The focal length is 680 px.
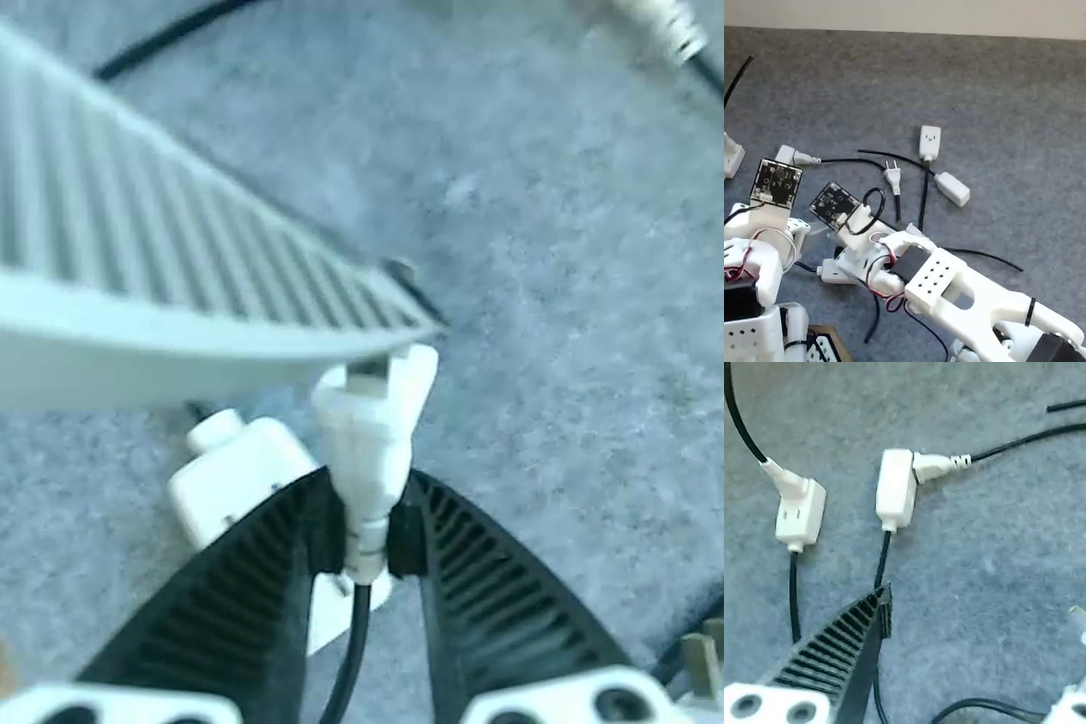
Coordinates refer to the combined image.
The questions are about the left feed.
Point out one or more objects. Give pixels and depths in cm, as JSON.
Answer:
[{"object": "socket", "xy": [239, 478], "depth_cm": 15.2}, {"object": "desk", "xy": [572, 272], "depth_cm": 17.5}, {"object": "white plug", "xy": [368, 414], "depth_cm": 10.0}, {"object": "counter", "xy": [599, 304], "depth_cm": 17.3}]

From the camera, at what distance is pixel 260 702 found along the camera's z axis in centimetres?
8.0

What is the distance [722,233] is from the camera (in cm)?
17.5

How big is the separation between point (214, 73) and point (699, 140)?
5.33 inches

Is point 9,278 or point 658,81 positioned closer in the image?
point 9,278

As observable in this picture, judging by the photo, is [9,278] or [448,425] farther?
[448,425]

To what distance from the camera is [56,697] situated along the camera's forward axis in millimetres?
74

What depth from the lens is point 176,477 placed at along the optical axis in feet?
0.504

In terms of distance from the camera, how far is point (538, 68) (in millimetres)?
189

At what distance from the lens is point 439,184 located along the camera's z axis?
0.183 metres

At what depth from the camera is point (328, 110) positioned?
0.190 metres

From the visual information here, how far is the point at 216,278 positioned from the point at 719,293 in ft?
0.501

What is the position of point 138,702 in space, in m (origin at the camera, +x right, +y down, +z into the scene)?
(-0.024, 0.036, 0.075)

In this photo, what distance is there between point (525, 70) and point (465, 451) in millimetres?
109

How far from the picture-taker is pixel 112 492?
0.171 meters

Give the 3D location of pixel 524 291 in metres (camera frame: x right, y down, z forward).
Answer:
(0.042, -0.018, 0.175)

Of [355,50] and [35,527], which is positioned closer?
[35,527]
